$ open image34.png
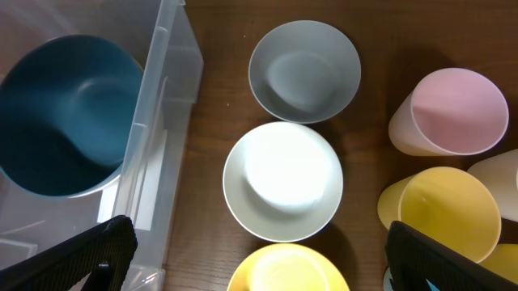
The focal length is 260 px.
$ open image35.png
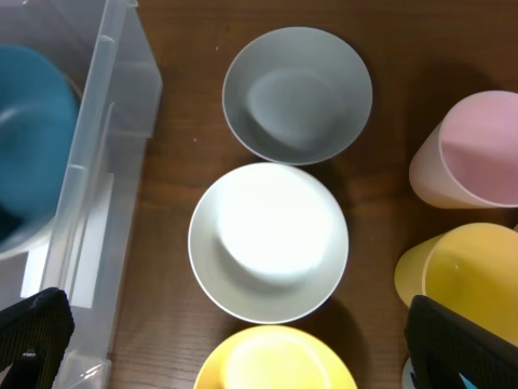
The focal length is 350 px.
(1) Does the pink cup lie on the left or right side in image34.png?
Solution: Right
